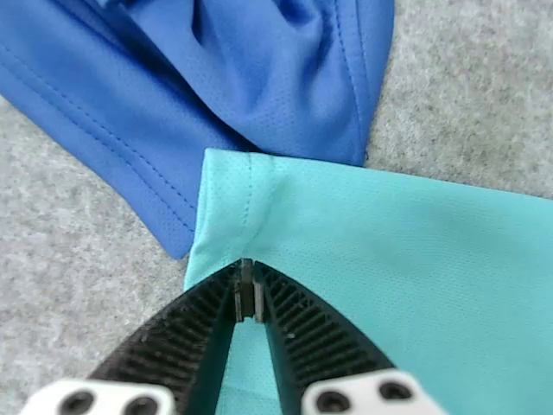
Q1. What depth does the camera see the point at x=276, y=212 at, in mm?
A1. 121 mm

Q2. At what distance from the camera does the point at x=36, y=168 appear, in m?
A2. 0.136 m

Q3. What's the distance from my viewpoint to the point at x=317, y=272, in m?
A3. 0.133 m

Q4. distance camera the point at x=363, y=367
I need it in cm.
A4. 8.2 cm

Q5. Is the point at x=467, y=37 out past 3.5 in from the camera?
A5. yes

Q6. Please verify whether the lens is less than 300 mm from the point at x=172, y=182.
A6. yes

